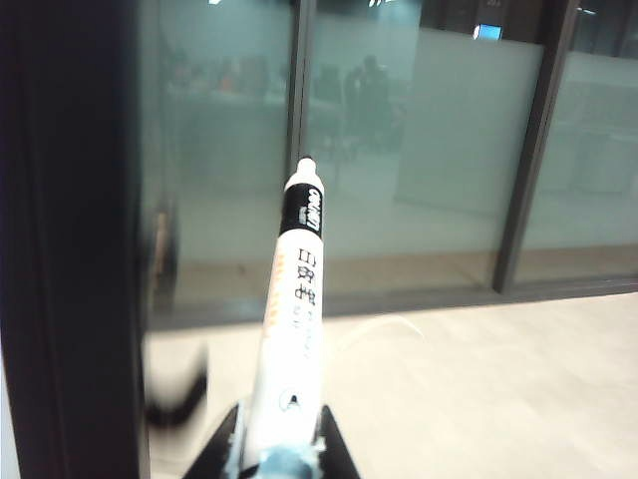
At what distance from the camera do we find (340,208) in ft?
5.775

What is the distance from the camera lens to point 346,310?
6.341ft

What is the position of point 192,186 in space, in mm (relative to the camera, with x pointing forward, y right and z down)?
(1580, -459, -181)

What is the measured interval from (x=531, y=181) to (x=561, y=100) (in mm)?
339

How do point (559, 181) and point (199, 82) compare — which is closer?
point (199, 82)

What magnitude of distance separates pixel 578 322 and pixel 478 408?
94.0cm

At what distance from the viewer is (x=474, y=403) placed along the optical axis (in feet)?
5.038

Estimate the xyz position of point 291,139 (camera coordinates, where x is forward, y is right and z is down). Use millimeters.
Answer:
(1588, -116, -346)

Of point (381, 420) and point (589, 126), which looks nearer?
point (381, 420)

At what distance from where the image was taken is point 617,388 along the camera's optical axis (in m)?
1.695

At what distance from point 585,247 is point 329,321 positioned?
1336 millimetres

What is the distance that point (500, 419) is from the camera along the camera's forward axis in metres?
1.474

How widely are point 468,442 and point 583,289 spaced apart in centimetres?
139.7

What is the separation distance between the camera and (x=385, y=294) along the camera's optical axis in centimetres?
198.0

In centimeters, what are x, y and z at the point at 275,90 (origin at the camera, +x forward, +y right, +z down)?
(153.7, -16.6, -50.0)

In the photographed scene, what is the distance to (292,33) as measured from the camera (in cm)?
148.1

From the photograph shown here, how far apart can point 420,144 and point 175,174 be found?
0.914 m

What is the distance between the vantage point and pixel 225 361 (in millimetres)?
1587

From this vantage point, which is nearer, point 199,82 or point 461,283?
point 199,82

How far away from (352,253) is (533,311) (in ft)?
3.239

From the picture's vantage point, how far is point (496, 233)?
2037 mm
